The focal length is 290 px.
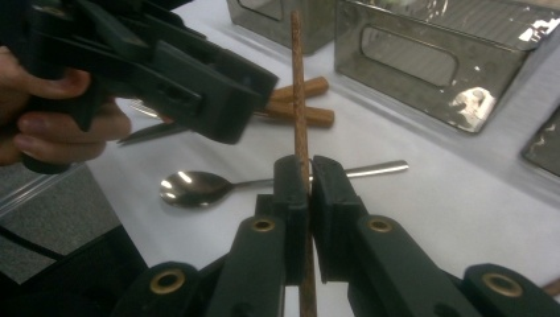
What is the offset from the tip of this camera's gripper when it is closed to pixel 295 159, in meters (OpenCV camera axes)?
(-0.003, -0.006, -0.007)

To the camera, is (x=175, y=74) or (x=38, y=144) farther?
(x=38, y=144)

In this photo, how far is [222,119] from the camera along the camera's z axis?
10.7cm

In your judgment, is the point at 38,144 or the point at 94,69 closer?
the point at 94,69

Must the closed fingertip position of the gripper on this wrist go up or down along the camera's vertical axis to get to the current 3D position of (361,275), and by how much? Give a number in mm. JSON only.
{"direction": "down", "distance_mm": 21}

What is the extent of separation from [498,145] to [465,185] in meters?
0.052

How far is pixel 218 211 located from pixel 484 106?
0.209m

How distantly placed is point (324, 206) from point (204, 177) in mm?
159

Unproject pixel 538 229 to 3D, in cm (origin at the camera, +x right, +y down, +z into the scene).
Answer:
(16.2, 4.4, 17.9)

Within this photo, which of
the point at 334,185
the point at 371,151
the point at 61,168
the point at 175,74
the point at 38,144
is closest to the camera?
the point at 334,185

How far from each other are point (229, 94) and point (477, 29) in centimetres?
35.1

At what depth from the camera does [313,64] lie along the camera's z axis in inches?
12.51

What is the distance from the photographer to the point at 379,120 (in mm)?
252

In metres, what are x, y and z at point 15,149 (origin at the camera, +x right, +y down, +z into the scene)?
(-0.157, -0.005, 0.170)

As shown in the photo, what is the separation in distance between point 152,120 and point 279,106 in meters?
0.128

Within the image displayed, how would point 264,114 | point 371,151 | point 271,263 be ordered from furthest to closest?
point 264,114 > point 371,151 > point 271,263

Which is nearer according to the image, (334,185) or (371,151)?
(334,185)

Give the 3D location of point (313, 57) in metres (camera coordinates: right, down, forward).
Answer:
(0.039, -0.115, 0.325)

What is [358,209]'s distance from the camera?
7.5 cm

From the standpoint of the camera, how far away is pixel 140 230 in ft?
0.675

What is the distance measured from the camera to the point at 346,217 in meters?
0.075

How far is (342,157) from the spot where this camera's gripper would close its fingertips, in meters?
0.125

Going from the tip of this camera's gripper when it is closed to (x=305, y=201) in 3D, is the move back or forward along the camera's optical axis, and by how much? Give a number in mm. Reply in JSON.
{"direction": "back", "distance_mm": 35}

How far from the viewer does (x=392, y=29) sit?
222mm

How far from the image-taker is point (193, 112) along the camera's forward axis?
10.6 centimetres

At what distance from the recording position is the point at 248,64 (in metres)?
0.176

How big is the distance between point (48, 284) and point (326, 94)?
0.374m
